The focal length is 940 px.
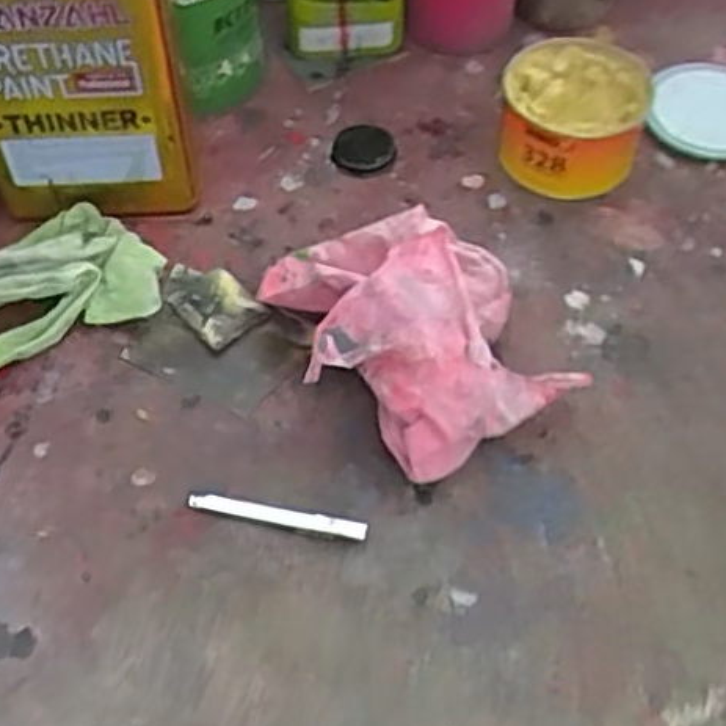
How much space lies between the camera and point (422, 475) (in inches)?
25.22

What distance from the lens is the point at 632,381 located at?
0.728 m

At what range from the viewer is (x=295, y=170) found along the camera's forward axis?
2.806 ft

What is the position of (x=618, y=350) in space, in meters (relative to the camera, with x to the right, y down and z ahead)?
(0.200, -0.010, 0.742)

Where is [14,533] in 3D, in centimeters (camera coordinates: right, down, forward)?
(-23.9, 11.7, 63.8)

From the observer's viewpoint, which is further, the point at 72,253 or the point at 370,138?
the point at 370,138

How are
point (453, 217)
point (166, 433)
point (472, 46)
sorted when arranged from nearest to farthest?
point (166, 433)
point (453, 217)
point (472, 46)

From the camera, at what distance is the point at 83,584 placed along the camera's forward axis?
2.025 feet

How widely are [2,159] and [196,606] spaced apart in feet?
1.291

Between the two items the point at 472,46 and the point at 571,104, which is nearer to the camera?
the point at 571,104

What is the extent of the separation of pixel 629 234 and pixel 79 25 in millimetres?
478

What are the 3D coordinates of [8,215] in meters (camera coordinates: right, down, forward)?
(-0.300, -0.125, 0.787)

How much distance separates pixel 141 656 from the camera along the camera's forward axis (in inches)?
23.31

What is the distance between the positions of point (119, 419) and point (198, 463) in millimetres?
73

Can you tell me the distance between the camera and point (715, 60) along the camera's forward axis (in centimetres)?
97.4

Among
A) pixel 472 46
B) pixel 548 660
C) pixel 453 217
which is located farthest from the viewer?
pixel 472 46

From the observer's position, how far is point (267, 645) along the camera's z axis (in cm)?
59.8

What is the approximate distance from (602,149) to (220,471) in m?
0.423

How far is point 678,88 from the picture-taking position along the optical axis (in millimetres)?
908

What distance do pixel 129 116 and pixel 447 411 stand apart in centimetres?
33.3

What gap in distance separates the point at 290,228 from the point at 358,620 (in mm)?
350

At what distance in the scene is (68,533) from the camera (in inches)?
25.11
